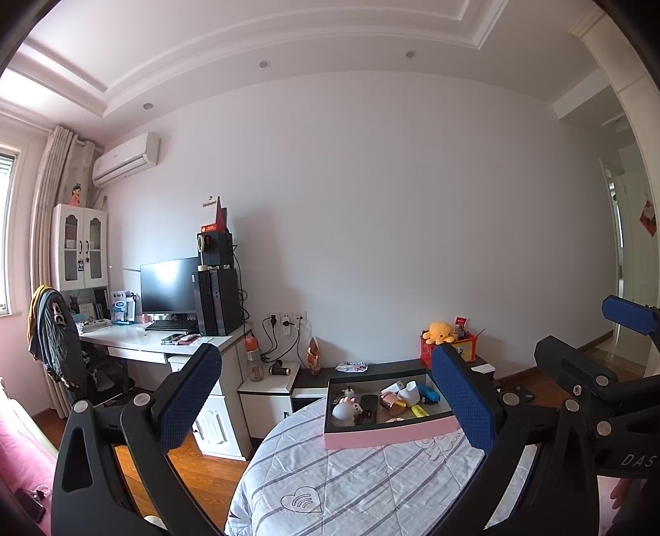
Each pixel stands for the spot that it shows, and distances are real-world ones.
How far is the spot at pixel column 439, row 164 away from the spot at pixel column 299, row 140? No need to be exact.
~3 feet
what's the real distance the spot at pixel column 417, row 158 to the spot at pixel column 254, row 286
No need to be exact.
~5 feet
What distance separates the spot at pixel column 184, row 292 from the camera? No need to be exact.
~5 feet
